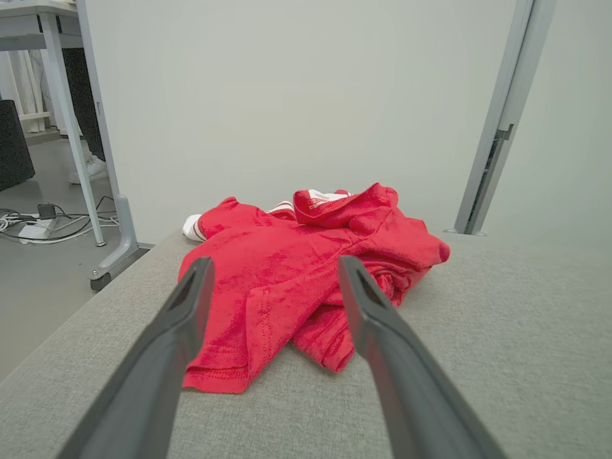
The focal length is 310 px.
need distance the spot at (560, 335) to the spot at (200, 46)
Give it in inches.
About 34 in, straight-line.
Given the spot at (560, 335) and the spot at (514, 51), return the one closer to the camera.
That's the spot at (560, 335).
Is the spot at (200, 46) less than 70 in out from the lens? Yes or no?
Yes.
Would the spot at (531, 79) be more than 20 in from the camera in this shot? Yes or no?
Yes.
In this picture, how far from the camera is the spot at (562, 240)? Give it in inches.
It's 32 in away.
